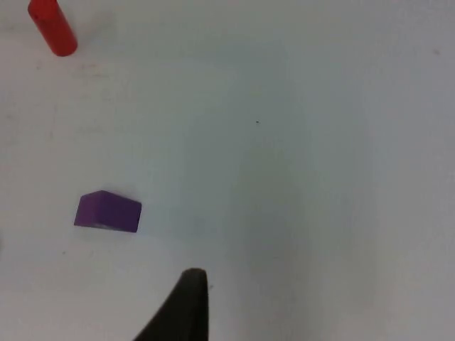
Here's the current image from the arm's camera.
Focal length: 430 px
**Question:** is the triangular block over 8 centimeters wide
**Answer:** Nope.

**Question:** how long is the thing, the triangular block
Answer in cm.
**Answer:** 5.7 centimeters.

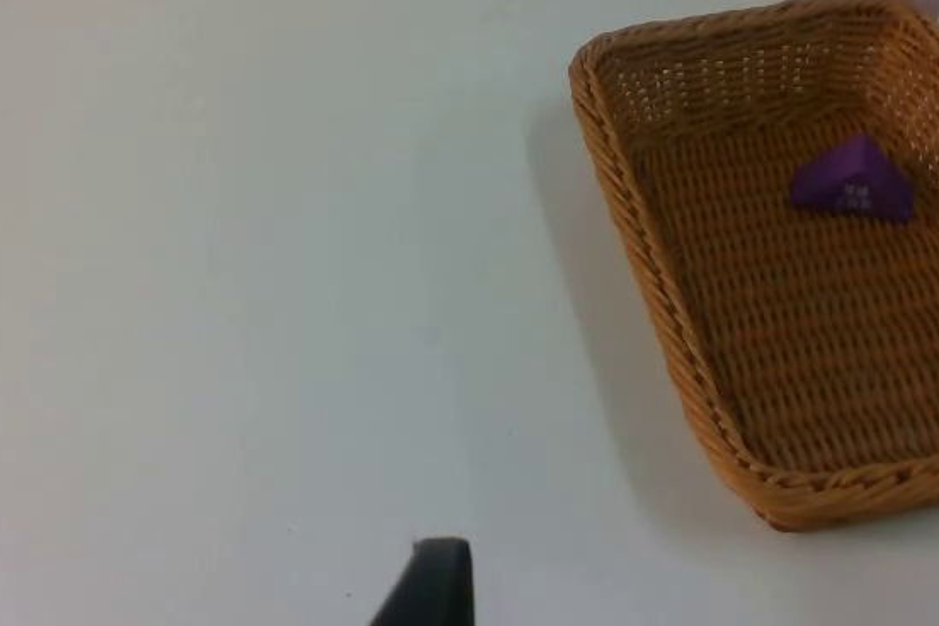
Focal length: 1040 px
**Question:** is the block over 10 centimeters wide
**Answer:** Nope.

